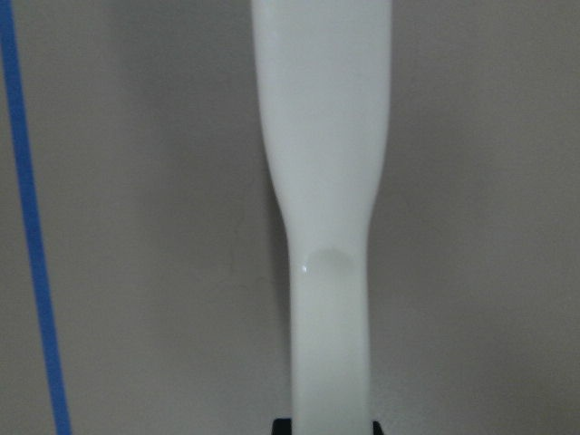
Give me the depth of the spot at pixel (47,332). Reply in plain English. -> Estimated at 26.4 cm.
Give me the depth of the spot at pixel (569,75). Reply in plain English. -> Estimated at 23.9 cm.
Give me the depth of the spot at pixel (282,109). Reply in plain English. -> Estimated at 11.4 cm.
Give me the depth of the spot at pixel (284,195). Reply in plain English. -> Estimated at 11.7 cm.
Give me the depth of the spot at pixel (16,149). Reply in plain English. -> Estimated at 24.9 cm.
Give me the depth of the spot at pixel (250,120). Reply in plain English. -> Estimated at 24.4 cm.
